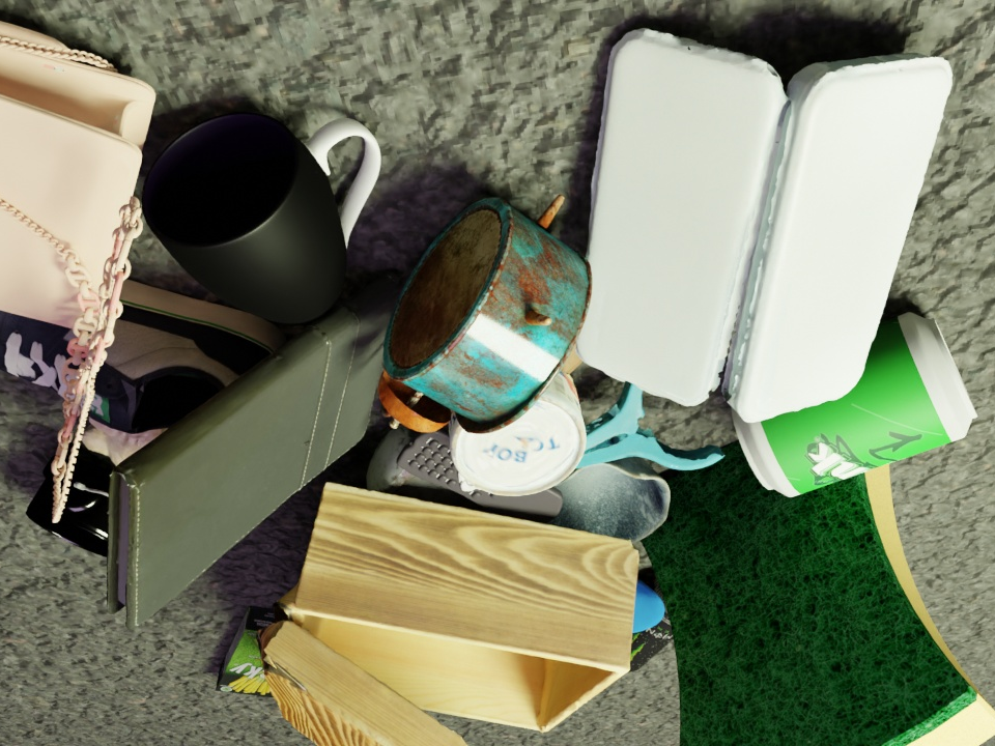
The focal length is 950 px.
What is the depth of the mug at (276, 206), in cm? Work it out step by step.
Edge pixels: (142, 187), (374, 185)
True size ≈ 12.3 cm
Apparent size = sqrt((374 - 142)^2 + (187 - 185)^2) = 232 px
Distance from the camera = focal length * true size / apparent size = 950 * 12.3 / 232 = 50.4 cm
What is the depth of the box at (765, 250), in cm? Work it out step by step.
Edge pixels: (807, 66), (754, 421)
True size ≈ 19.1 cm
Apparent size = sqrt((807 - 754)^2 + (421 - 66)^2) = 359 px
Distance from the camera = focal length * true size / apparent size = 950 * 19.1 / 359 = 50.5 cm
